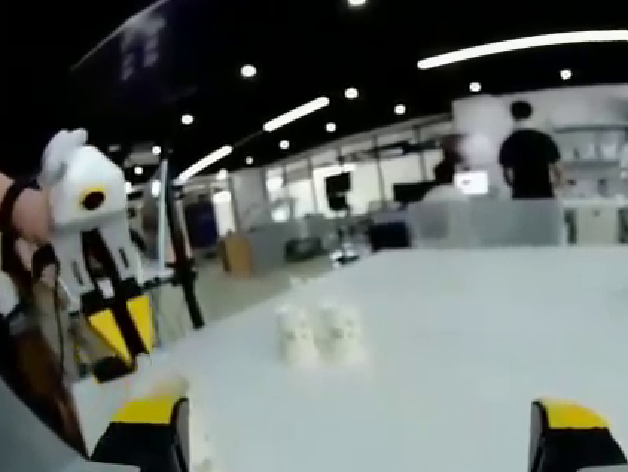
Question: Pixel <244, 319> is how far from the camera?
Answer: 72.8 cm from the camera.

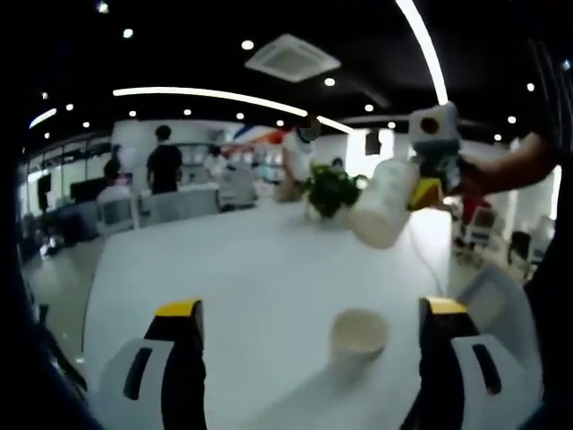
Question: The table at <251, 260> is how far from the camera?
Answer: 57.6 cm from the camera.

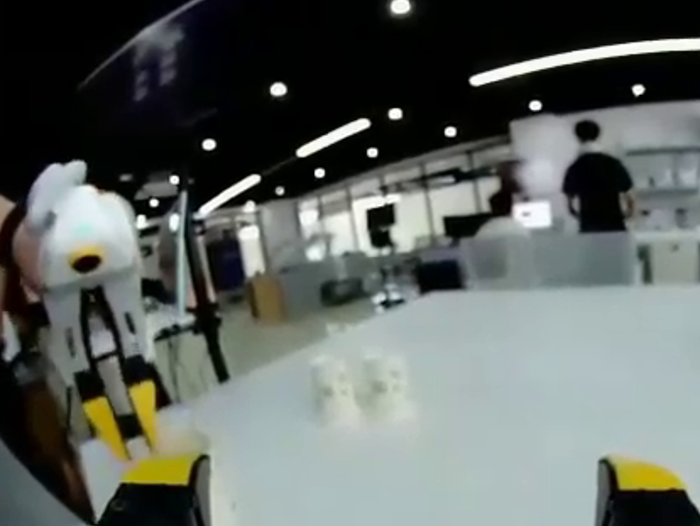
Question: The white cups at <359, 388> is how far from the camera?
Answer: 46.2 cm from the camera.

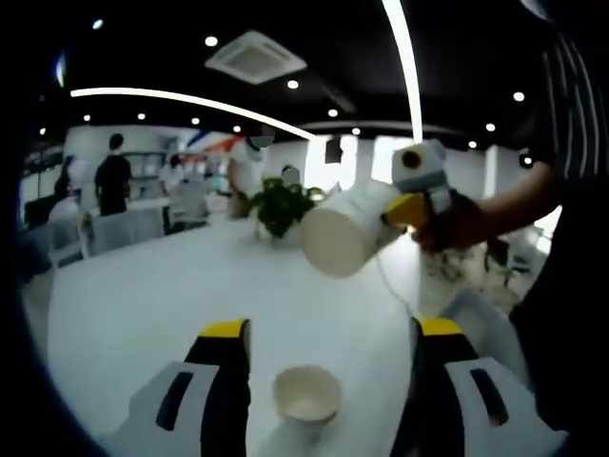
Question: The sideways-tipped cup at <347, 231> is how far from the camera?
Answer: 13.7 cm from the camera.

